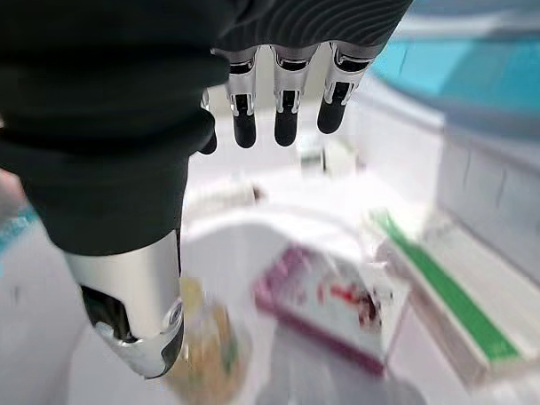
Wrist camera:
Depth estimate for the spot at pixel (93, 121), please. Give it in centimeters. Round it. Leave out the unit. -> 4
Estimate how far the spot at pixel (83, 75) lies from the spot at pixel (10, 149) in the physical scene. Give it in centimeters. Round it. Leave out the unit. -> 2
the camera and the spot at pixel (142, 77) less than 9 cm apart? (yes/no) -> Yes
Tell me how far into the scene the spot at pixel (83, 75) sits, measured from the camera. Give it in centimeters. Round it. Leave out the unit. -> 4
What's the distance from my viewpoint to the spot at pixel (27, 67)? Give it in centimeters. Round it. Leave out the unit. -> 4
Say which is nearer to the lens: the spot at pixel (79, 244) or the spot at pixel (230, 398). -> spot at pixel (79, 244)
What's the camera depth reading for the spot at pixel (10, 149)? Give it in centimeters. Round it. Leave out the unit. -> 4
What's the straight distance from the spot at pixel (230, 398) over to the spot at pixel (142, 77)? Give it in centimeters. Round it. Leave out the unit. -> 21
